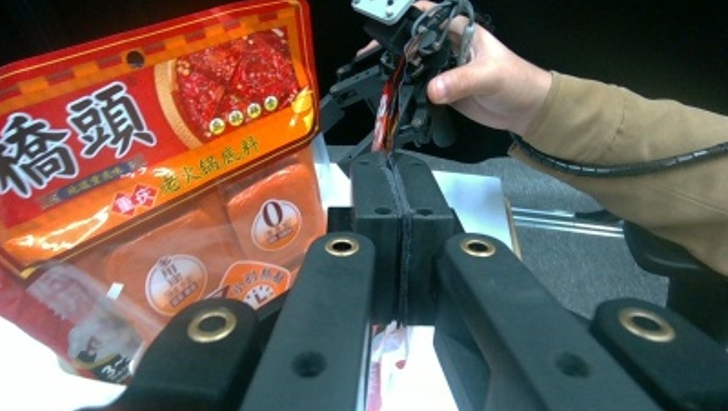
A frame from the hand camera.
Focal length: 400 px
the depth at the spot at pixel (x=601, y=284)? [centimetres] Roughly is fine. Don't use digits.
One hundred eighteen centimetres.
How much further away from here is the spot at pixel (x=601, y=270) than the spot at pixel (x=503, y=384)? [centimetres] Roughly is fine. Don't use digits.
One hundred seventeen centimetres.
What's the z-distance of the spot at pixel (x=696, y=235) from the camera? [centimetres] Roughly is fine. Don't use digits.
Thirty-six centimetres.
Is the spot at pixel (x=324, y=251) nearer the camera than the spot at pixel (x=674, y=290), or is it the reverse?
The spot at pixel (x=324, y=251).
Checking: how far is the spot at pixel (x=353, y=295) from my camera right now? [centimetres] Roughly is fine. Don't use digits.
Seven centimetres.
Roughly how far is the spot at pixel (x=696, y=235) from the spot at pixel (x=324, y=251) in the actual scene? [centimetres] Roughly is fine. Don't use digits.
Forty-two centimetres.
